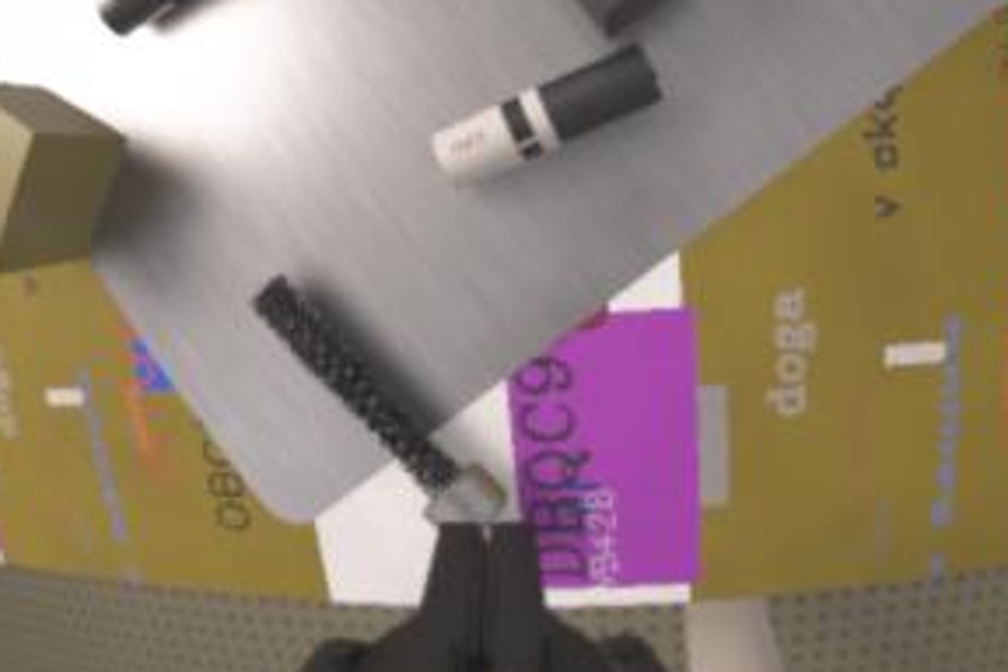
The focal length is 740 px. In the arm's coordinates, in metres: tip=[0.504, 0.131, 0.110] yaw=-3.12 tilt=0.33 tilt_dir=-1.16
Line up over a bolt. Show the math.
Bolt: pixel (369, 400)
Where the gripper would land: (545, 401)
Error right in the image: about -0.052 m
Error up in the image: about 0.005 m
Image right, in the arm's axes = (cos(yaw), sin(yaw)) = (cos(-3.12), sin(-3.12)) = (-1.000, -0.022)
Image up, in the arm's axes = (-sin(yaw), cos(yaw)) = (0.022, -1.000)
Move = error right * image right + error up * image up = -0.052 * (-1.000, -0.022) + 0.005 * (0.022, -1.000) = (0.052, -0.004) m
Target = tip + move = (0.504, 0.131) + (0.052, -0.004) = (0.556, 0.127) m
Length of the move = sqrt(0.052^2 + (-0.004)^2) = 0.052 m
Lined up before the move (within 0.02 m)? 0.052 >= 0.02, so no
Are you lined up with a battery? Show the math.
Battery: pixel (547, 117)
Where the gripper would land: (545, 401)
Error right in the image: about 0.005 m
Error up in the image: about 0.086 m
Image right, in the arm's axes = (cos(yaw), sin(yaw)) = (cos(-3.12), sin(-3.12)) = (-1.000, -0.022)
Image up, in the arm's axes = (-sin(yaw), cos(yaw)) = (0.022, -1.000)
Move = error right * image right + error up * image up = 0.005 * (-1.000, -0.022) + 0.086 * (0.022, -1.000) = (-0.003, -0.086) m
Target = tip + move = (0.504, 0.131) + (-0.003, -0.086) = (0.501, 0.045) m
Length of the move = sqrt((-0.003)^2 + (-0.086)^2) = 0.086 m
Lined up (within 0.02 m)? 0.086 >= 0.02, so no
